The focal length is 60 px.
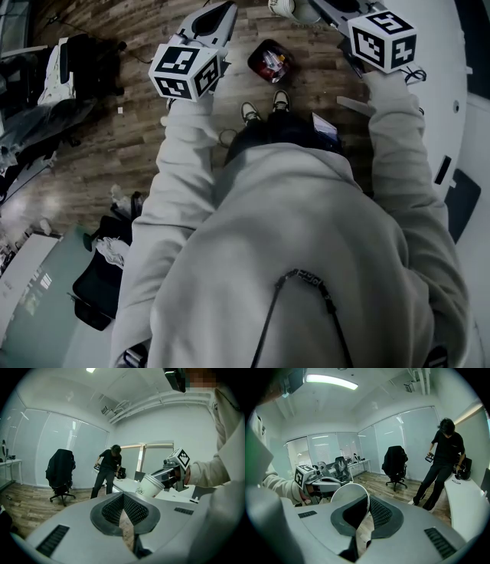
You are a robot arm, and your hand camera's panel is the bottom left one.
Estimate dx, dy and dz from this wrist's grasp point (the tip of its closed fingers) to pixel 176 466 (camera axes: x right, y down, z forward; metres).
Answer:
(0.181, -0.048, 0.049)

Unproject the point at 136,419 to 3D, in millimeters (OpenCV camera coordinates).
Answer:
(470, -1469, 1563)

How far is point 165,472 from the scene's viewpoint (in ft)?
0.561

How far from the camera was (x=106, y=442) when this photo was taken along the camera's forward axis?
2.137m

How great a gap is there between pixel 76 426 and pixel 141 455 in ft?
7.224

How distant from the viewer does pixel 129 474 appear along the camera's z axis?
66.43 inches

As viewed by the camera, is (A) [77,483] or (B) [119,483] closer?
(B) [119,483]

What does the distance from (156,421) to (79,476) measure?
276.7 centimetres

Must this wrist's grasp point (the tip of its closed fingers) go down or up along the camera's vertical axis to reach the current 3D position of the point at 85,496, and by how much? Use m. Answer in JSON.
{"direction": "down", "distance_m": 0.834}

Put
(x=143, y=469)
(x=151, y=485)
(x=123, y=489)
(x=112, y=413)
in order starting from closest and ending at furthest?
(x=151, y=485) < (x=123, y=489) < (x=143, y=469) < (x=112, y=413)

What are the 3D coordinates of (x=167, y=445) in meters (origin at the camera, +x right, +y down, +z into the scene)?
(1.015, -0.438, 1.085)

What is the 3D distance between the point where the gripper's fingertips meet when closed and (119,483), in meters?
0.981

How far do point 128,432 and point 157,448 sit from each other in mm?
1045

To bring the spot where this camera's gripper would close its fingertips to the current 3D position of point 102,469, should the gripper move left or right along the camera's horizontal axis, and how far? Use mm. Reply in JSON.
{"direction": "left", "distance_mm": 436}

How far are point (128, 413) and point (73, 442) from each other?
1.915 m

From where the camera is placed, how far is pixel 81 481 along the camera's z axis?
1.706 meters

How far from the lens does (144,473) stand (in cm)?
117.5

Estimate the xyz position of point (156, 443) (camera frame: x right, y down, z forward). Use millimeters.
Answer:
(812, -519, 1201)

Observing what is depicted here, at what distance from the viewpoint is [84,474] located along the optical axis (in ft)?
5.812

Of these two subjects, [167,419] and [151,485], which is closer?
[151,485]

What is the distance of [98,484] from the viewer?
102.9 cm

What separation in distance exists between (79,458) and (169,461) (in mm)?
2108

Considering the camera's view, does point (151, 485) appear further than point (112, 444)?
No

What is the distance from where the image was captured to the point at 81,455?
1.633 metres

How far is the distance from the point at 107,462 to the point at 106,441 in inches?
49.23

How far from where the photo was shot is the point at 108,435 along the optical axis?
214.1 cm

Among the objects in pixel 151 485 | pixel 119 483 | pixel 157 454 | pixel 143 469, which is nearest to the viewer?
pixel 151 485
